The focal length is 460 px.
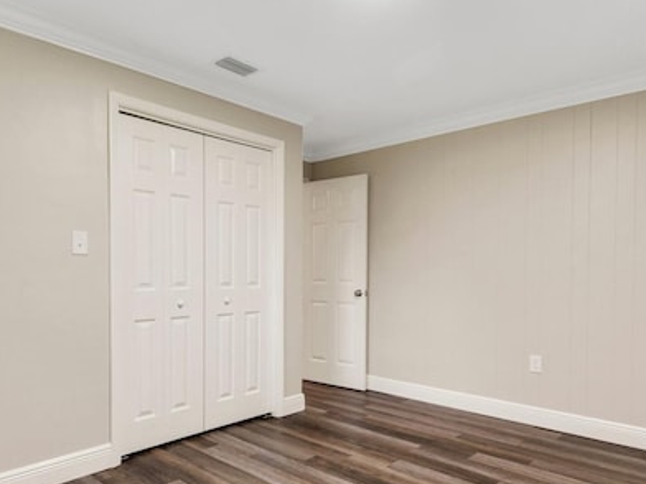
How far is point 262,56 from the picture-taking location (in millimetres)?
2835

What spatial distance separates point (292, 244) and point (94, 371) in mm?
1731

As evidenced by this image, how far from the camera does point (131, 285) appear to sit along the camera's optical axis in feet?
9.06

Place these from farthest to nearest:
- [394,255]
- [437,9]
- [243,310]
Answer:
[394,255], [243,310], [437,9]

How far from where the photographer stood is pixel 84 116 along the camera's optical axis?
2581mm

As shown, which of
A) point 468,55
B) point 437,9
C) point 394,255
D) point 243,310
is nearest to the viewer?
point 437,9

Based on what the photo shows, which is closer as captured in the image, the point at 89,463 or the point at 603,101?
the point at 89,463

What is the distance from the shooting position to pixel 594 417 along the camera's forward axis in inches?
126

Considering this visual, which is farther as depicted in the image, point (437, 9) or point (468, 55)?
point (468, 55)

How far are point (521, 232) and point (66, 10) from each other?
10.7ft

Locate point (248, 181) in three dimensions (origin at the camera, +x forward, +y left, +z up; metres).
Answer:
(3.50, 0.57, 0.45)

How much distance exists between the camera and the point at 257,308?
3.56 meters

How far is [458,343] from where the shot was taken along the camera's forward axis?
3.87 m

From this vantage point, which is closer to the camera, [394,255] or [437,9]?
[437,9]

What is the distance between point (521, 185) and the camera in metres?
3.61

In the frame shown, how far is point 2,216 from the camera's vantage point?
226 centimetres

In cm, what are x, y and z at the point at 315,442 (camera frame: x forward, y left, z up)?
(306, 5, -134)

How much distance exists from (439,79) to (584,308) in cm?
189

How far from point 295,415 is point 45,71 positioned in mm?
2860

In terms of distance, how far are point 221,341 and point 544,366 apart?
7.77ft

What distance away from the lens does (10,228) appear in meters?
2.28

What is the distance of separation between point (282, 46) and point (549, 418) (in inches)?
123

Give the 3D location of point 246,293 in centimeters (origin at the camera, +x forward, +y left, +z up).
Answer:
(348, 58, -40)
